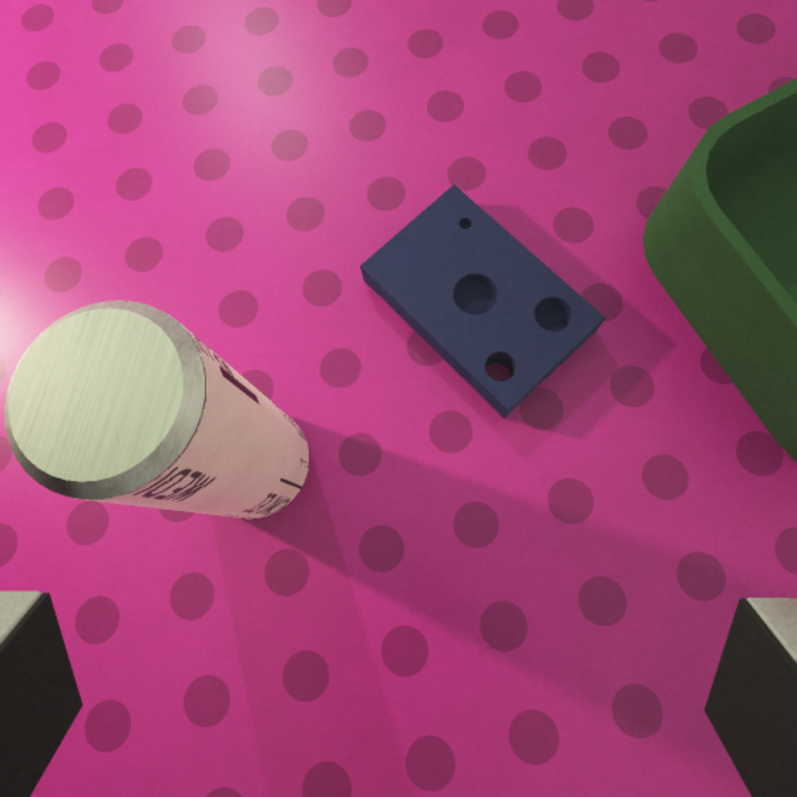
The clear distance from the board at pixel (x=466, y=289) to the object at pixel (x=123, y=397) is 7 centimeters.
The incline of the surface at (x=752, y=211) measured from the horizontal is 0 degrees.
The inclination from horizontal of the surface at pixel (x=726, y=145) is 90 degrees.
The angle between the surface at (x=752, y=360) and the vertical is 0 degrees.
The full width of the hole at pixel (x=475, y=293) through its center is 2 centimeters.
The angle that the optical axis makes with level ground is 76 degrees.
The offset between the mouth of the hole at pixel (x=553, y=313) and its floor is 1 centimeter.
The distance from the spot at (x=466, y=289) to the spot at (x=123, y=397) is 18 centimeters.
